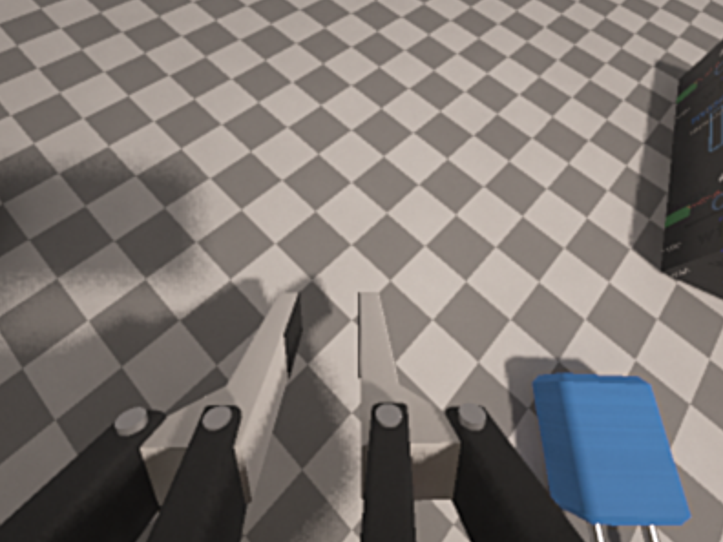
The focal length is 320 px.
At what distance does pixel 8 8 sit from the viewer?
19.1 centimetres

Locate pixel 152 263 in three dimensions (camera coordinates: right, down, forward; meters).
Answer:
(-0.094, -0.005, 0.144)

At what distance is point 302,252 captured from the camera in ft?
0.495

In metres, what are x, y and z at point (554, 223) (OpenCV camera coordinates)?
(0.101, -0.027, 0.166)

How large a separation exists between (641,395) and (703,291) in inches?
3.36

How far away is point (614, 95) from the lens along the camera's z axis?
0.203 m

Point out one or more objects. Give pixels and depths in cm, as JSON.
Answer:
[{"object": "plug", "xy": [608, 457], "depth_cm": 11.2}]

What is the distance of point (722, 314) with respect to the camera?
15.6cm

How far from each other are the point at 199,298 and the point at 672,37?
373 mm

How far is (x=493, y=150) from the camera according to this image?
0.590 feet

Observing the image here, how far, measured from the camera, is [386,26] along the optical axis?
210 mm

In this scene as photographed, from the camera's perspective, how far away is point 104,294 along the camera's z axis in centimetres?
13.9

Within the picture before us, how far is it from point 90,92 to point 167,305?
13.9 centimetres

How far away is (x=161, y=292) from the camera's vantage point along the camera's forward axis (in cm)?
14.0
